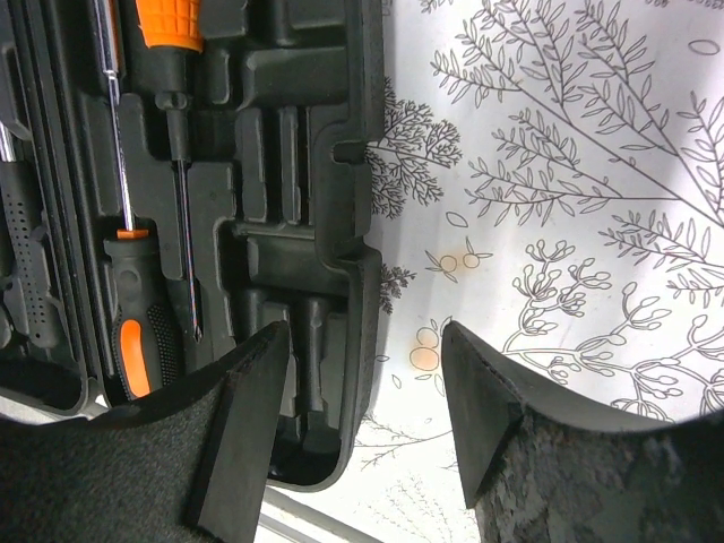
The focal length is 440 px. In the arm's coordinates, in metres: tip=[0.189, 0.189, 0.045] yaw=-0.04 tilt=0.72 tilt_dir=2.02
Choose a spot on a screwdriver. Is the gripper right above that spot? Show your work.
Screwdriver: at (170, 22)
Going straight down, the gripper lands at: (400, 299)
Gap right in the image ≈ -0.080 m
Gap up in the image ≈ 0.106 m
Image right, in the arm's axes = (cos(yaw), sin(yaw)) = (cos(-0.04), sin(-0.04)) = (0.999, -0.040)
Image up, in the arm's axes = (-sin(yaw), cos(yaw)) = (0.040, 0.999)
Move = gap right × image right + gap up × image up = -0.080 × (0.999, -0.040) + 0.106 × (0.040, 0.999) = (-0.076, 0.109) m
New position = tip + move = (0.189, 0.189) + (-0.076, 0.109) = (0.113, 0.298) m
Distance to move = √((-0.076)² + 0.109²) = 0.133 m
Lined up (within 0.02 m)? 0.133 ≥ 0.02, so no
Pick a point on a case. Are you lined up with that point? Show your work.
Case: at (285, 76)
Going straight down, the gripper lands at: (400, 299)
Gap right in the image ≈ -0.045 m
Gap up in the image ≈ 0.087 m
Image right, in the arm's axes = (cos(yaw), sin(yaw)) = (cos(-0.04), sin(-0.04)) = (0.999, -0.040)
Image up, in the arm's axes = (-sin(yaw), cos(yaw)) = (0.040, 0.999)
Move = gap right × image right + gap up × image up = -0.045 × (0.999, -0.040) + 0.087 × (0.040, 0.999) = (-0.041, 0.089) m
New position = tip + move = (0.189, 0.189) + (-0.041, 0.089) = (0.148, 0.278) m
Distance to move = √((-0.041)² + 0.089²) = 0.098 m
Lined up (within 0.02 m)? 0.098 ≥ 0.02, so no
